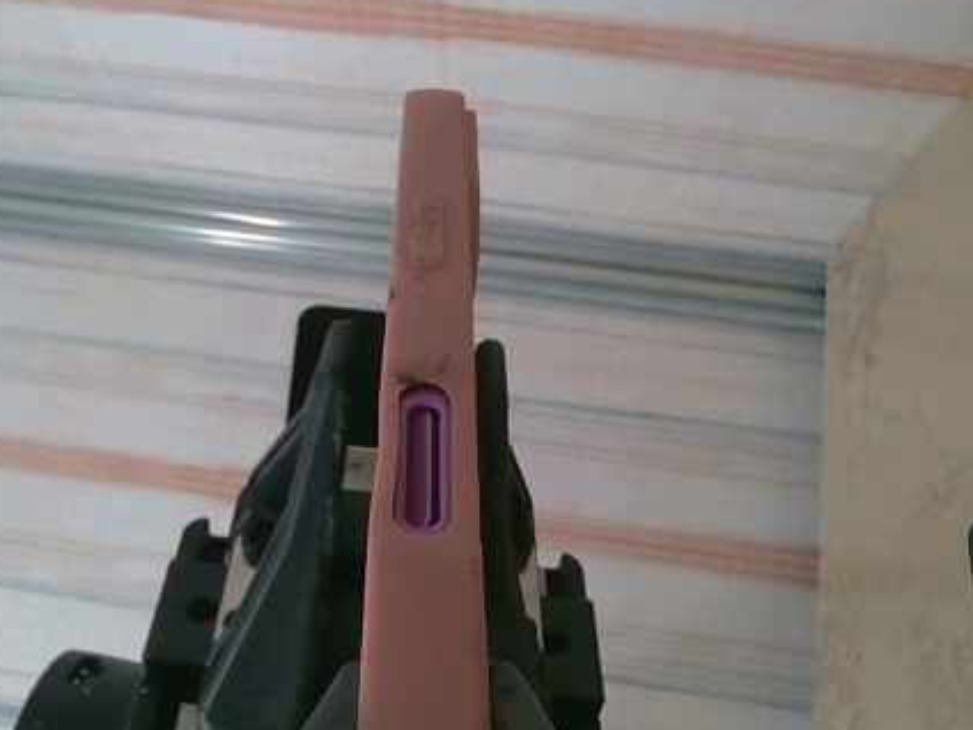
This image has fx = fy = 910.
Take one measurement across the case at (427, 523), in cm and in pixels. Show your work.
True span ≈ 1.1 cm
Edges: (370, 523), (480, 523)
Span in the image = 480 - 370 = 110 px
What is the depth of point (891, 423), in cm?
62.9
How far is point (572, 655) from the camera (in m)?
0.200
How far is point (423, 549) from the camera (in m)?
0.090
